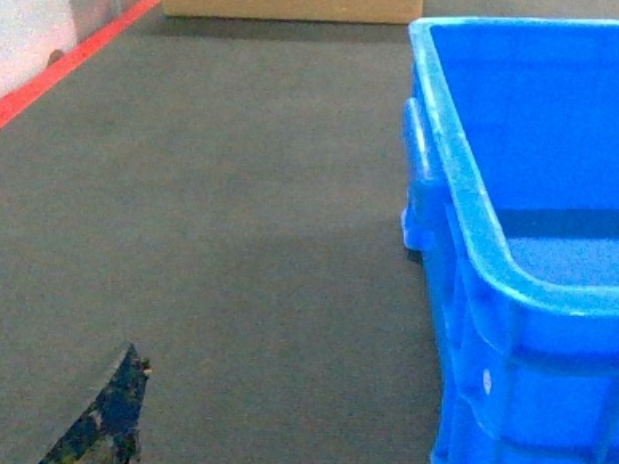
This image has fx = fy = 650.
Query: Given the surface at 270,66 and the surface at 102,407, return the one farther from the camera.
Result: The surface at 270,66
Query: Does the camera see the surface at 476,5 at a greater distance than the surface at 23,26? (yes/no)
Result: Yes
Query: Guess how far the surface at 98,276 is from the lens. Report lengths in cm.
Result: 49.7 centimeters
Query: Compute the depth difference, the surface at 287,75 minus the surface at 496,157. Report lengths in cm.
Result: 38.2 centimeters
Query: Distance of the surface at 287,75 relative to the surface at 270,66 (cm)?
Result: 4.7 centimeters
